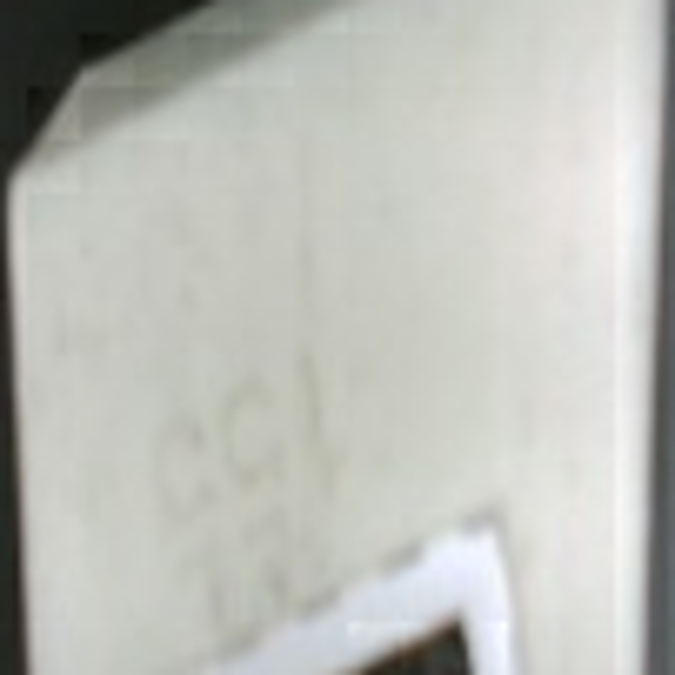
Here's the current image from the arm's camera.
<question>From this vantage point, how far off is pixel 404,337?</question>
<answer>approx. 61 mm</answer>
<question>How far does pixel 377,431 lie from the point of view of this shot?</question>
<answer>approx. 61 mm</answer>
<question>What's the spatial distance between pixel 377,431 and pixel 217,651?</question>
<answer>approx. 12 mm</answer>
